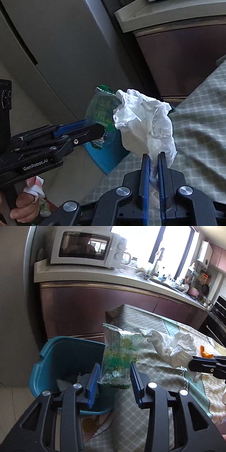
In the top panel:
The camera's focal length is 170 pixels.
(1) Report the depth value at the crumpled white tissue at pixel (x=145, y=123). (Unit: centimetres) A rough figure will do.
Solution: about 14 centimetres
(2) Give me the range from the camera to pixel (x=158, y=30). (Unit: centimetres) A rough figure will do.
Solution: about 50 centimetres
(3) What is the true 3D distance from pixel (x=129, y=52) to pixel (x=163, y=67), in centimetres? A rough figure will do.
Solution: about 14 centimetres
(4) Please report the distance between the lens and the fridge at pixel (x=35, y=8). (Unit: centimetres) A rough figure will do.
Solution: about 54 centimetres
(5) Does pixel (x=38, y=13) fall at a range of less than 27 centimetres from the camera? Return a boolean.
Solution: false
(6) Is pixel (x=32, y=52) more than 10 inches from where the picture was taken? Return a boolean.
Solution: true
